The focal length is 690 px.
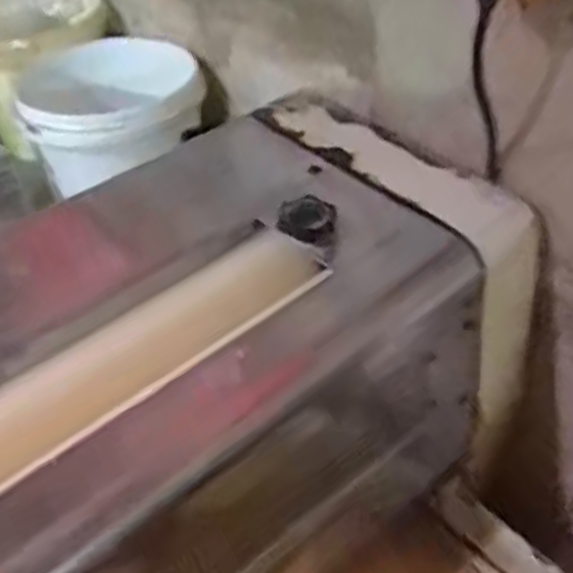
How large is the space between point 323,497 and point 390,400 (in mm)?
88

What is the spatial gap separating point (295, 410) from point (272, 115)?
317 mm

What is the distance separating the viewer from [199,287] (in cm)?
53.5

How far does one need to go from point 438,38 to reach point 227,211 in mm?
239

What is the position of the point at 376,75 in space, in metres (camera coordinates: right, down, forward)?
(0.085, -0.199, 0.639)

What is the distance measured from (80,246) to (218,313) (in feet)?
0.407

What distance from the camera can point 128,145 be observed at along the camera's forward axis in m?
0.790

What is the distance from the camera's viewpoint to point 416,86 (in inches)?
24.82

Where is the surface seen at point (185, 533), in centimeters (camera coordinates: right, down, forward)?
(-6.6, 16.2, 46.3)

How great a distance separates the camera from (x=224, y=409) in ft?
1.461

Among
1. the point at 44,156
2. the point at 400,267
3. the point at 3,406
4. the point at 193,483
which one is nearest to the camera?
the point at 193,483

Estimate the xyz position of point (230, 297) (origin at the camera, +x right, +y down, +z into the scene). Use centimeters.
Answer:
(-4.4, 0.9, 54.0)

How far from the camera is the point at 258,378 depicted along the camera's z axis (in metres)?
0.459

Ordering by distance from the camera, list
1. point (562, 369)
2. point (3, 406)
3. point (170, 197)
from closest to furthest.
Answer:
point (3, 406)
point (170, 197)
point (562, 369)

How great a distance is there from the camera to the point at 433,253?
530 millimetres

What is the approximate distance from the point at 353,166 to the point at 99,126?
0.317 meters

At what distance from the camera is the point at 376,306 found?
505 mm

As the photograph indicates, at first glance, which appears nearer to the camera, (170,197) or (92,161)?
(170,197)

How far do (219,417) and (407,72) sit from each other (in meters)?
0.366

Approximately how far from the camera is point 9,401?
47.1cm

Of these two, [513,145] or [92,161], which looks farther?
[92,161]

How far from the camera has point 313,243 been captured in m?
0.538
